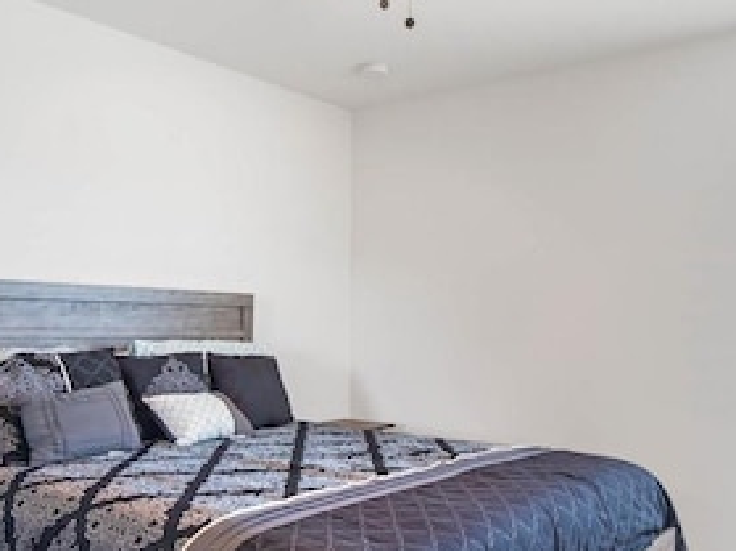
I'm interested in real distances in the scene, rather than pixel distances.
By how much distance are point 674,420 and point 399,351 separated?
1.61 metres

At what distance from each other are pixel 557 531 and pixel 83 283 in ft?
7.76

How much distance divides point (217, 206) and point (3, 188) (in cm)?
105

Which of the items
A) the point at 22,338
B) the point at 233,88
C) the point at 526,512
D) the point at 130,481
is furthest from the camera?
the point at 233,88

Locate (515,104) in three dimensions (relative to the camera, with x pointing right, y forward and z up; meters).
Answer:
(0.77, 4.03, 0.87)

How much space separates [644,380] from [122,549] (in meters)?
2.47

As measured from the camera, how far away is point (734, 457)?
3.20m

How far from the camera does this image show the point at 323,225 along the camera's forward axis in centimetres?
461

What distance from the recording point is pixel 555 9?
319 cm

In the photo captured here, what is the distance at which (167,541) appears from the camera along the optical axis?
178 centimetres

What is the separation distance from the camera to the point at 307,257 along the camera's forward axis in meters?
4.49

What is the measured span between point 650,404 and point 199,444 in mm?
1994

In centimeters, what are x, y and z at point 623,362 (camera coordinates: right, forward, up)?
(121, 355, -41)

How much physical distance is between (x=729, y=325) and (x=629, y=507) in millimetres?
1329

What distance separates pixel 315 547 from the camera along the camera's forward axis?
5.16 ft

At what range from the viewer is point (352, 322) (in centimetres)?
470

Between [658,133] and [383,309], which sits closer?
[658,133]

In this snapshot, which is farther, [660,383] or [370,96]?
[370,96]

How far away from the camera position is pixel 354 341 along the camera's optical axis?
15.3 ft

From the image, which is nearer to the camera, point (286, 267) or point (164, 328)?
point (164, 328)

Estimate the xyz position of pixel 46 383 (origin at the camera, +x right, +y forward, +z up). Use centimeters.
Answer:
(-113, 283, -39)

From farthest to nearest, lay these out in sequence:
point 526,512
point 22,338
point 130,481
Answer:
point 22,338 → point 130,481 → point 526,512

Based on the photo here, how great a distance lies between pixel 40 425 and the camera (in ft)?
8.58
